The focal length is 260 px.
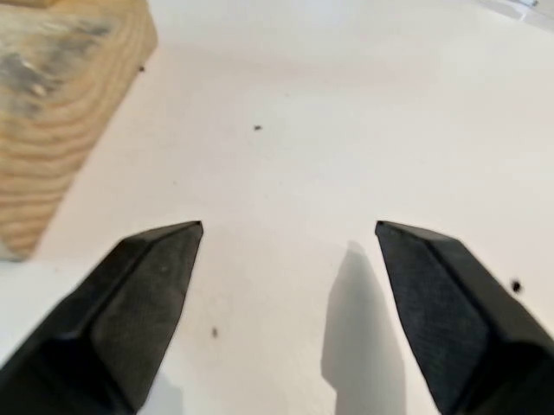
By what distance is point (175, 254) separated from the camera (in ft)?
0.27

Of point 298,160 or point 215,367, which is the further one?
point 298,160

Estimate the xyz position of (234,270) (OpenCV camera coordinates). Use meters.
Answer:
(-0.017, 0.019, 0.097)

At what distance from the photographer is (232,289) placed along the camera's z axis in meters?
0.09

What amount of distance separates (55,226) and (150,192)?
3.4 centimetres

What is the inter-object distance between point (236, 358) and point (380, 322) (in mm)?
51

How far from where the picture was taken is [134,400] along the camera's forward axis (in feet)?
0.20

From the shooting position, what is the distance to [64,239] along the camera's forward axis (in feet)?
0.31

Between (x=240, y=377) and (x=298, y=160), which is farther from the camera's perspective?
(x=298, y=160)

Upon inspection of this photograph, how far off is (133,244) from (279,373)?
56 mm

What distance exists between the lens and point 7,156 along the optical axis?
0.09m

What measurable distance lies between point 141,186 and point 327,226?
0.08 m

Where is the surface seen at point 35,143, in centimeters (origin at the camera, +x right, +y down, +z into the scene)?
(-8.8, -2.7, 9.3)

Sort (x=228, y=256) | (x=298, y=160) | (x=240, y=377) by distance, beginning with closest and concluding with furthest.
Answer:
1. (x=240, y=377)
2. (x=228, y=256)
3. (x=298, y=160)

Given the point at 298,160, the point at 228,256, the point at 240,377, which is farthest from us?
the point at 298,160

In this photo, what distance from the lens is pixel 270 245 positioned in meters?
0.10

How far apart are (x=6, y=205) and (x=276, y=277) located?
0.304 feet

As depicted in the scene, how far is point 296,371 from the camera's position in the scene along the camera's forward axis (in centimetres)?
8.1

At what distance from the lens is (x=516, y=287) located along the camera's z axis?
10.5cm

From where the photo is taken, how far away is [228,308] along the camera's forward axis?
0.09m

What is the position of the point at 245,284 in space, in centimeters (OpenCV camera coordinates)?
(-1.3, 2.3, 9.5)

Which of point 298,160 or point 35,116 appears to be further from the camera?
point 298,160

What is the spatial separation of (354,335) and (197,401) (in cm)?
5.1
